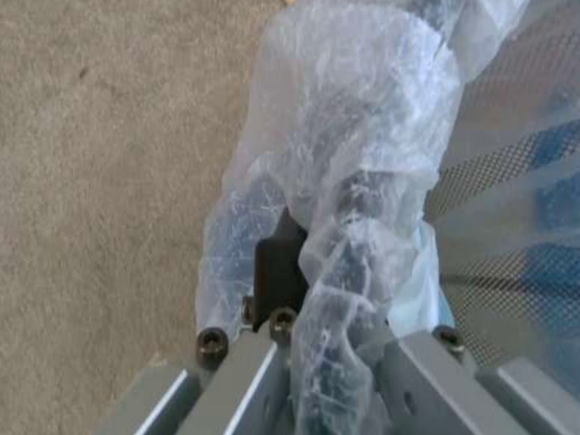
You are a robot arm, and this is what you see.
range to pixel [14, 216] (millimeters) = 343
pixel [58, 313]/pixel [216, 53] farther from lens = pixel [216, 53]
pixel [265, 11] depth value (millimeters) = 445
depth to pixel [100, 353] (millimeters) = 333
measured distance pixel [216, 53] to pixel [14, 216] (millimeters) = 249
